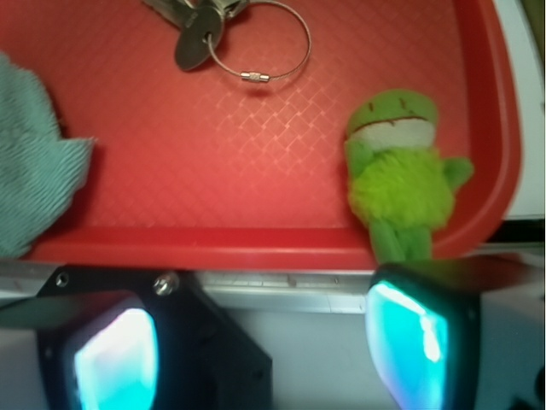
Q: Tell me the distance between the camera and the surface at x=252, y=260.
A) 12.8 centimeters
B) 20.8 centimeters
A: A
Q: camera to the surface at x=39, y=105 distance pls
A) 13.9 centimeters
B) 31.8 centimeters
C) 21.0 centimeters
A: A
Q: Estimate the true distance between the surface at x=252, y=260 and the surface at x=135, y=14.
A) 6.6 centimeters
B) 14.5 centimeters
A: B
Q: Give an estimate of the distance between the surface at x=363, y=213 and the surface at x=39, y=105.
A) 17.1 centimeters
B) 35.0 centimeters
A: A
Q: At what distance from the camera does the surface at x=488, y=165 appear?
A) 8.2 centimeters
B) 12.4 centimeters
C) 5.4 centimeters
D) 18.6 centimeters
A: B
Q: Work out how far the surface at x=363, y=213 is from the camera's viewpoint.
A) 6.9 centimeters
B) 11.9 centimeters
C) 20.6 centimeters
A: B
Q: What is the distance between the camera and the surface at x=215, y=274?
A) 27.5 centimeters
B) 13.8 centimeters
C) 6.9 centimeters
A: B
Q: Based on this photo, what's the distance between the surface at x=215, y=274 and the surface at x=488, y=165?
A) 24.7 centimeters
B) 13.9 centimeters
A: B
